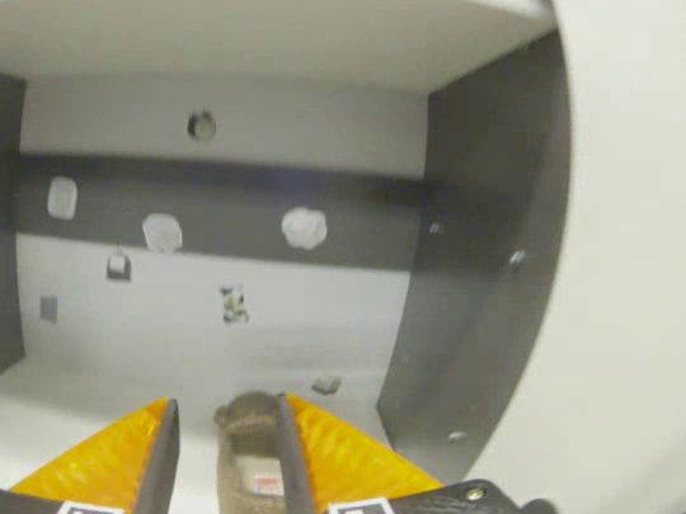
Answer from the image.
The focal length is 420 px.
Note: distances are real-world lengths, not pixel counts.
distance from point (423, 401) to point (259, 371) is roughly 20 cm
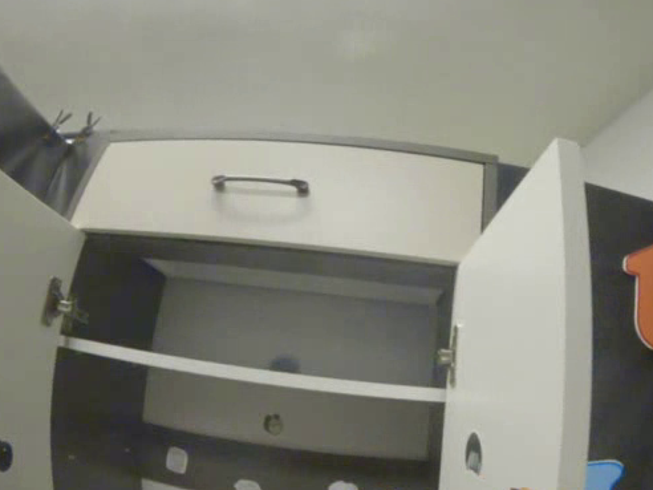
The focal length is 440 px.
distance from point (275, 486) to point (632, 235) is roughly 90 cm
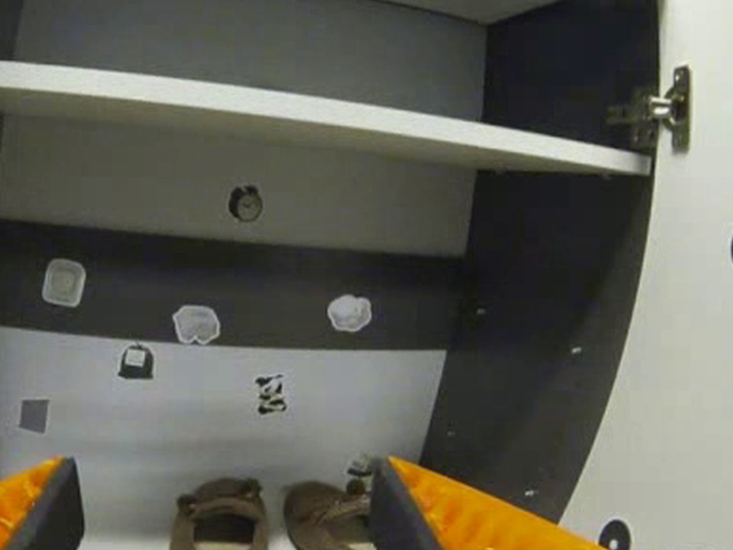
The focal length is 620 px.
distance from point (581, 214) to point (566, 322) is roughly 10 cm
